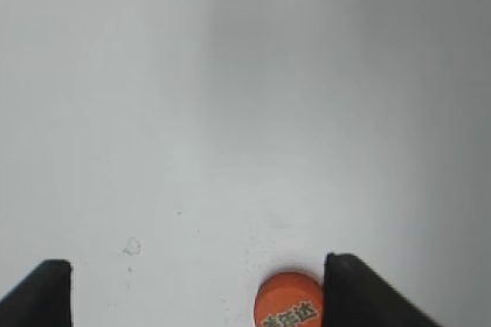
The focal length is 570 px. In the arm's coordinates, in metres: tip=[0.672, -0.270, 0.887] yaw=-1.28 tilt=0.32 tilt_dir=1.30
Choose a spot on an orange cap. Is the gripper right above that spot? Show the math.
Orange cap: at (288, 312)
Going straight down, the gripper lands at: (270, 174)
Gap right in the picture ≈ 0.010 m
Gap up in the picture ≈ -0.053 m
Picture right, in the arm's axes = (cos(yaw), sin(yaw)) = (cos(-1.28), sin(-1.28)) = (0.287, -0.958)
Picture up, in the arm's axes = (-sin(yaw), cos(yaw)) = (0.958, 0.287)
Move = gap right * picture right + gap up * picture up = 0.010 * (0.287, -0.958) + (-0.053) * (0.958, 0.287) = (-0.048, -0.025) m
Goal = tip + move = (0.672, -0.270) + (-0.048, -0.025) = (0.624, -0.295) m
Length of the move = sqrt((-0.048)^2 + (-0.025)^2) = 0.054 m
Lined up (within 0.02 m)? 0.054 >= 0.02, so no
